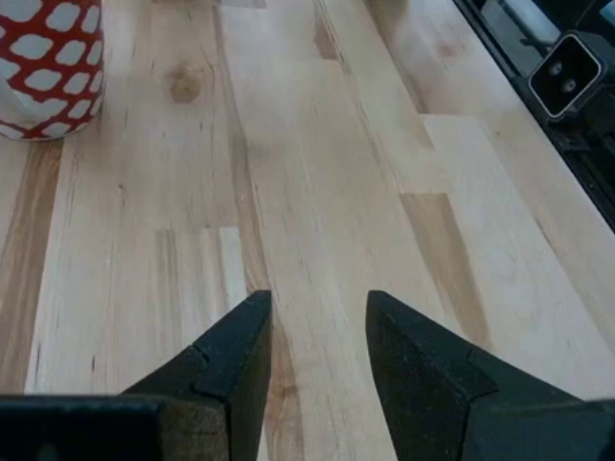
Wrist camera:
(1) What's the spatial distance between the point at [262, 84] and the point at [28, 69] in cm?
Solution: 14.3 centimeters.
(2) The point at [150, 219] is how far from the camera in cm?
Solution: 20.9 centimeters.
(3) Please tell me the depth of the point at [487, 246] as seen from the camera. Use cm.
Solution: 24.5 centimeters.
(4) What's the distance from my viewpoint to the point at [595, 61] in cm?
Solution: 28.2 centimeters.
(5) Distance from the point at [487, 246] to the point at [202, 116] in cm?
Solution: 17.9 centimeters.
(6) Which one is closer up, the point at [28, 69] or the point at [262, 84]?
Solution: The point at [28, 69].
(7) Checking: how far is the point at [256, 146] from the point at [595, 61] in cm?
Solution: 22.0 centimeters.
